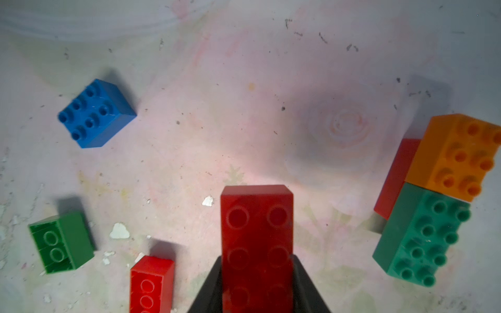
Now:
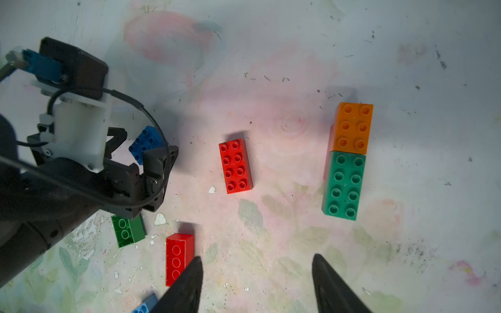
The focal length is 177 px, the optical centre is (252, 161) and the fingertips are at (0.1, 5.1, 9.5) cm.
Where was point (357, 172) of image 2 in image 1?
[455, 227]
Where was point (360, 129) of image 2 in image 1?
[481, 166]
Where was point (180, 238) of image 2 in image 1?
[154, 271]
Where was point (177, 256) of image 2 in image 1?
[148, 293]
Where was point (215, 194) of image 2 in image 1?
[212, 207]
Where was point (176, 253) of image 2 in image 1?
[147, 290]
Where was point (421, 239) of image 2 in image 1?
[469, 293]
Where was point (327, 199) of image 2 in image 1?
[397, 256]
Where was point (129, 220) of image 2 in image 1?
[63, 233]
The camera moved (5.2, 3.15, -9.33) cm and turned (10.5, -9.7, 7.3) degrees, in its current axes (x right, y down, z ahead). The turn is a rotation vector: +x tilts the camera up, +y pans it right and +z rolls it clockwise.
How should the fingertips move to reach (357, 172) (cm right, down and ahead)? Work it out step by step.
In image 1: (455, 227)
Lens distortion: small
Without the rotation = (455, 227) rotated by (-10.5, 9.7, -7.3) degrees = (582, 253)
Shift in x = 582 − 357 = 225 px
Pixels from centre = 582 − 252 = 330 px
Depth = (focal length × move right − pixels from centre × move ahead) / shift = (177 × 5.2 − 330 × (-9.33)) / 225 = (920.4 − (-3078.9)) / 225 = 3999.3 / 225 = 17.8 cm
Right of the camera ≈ 10.6 cm
Down from the camera ≈ 0.9 cm
From the fingertips = (right, down, depth) − fingertips = (10.6, 0.9, 17.8) − (0.1, 5.1, 9.5) = (10.5, -4.2, 8.3) cm
Between the fingers? no
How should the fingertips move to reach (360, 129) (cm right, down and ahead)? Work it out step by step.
In image 1: (481, 166)
Lens distortion: small
Without the rotation = (481, 166) rotated by (-10.5, 9.7, -7.3) degrees = (588, 164)
Shift in x = 588 − 360 = 228 px
Pixels from centre = 588 − 252 = 336 px
Depth = (focal length × move right − pixels from centre × move ahead) / shift = (177 × 5.2 − 336 × (-9.33)) / 228 = (920.4 − (-3134.88)) / 228 = 4055.28 / 228 = 17.8 cm
Right of the camera ≈ 10.9 cm
Down from the camera ≈ -3.0 cm
From the fingertips = (right, down, depth) − fingertips = (10.9, -3.0, 17.8) − (0.1, 5.1, 9.5) = (10.8, -8.1, 8.3) cm
Between the fingers? no
